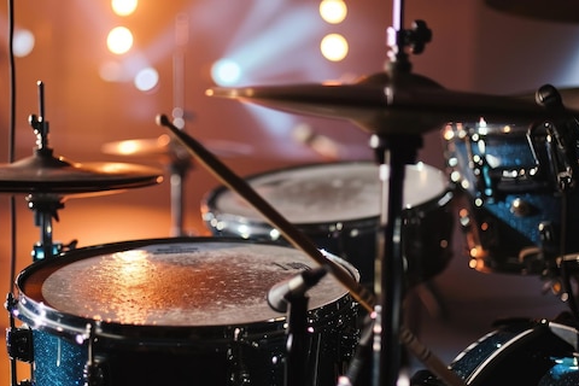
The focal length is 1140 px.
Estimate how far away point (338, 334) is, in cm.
111.7
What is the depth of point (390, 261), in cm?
93.2
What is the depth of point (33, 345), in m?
1.13
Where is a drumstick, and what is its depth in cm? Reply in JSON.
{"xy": [321, 259], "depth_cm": 96.9}
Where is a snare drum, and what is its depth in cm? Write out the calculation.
Position in the image: (346, 212)
Edge pixels: (204, 200), (452, 224)
Size in the image = √((452 - 204)² + (224 - 200)²) = 249 px
True size ≈ 36.2 cm
Distance = focal length × true size / size in the image = 1140 × 36.2 / 249 = 165.7 cm
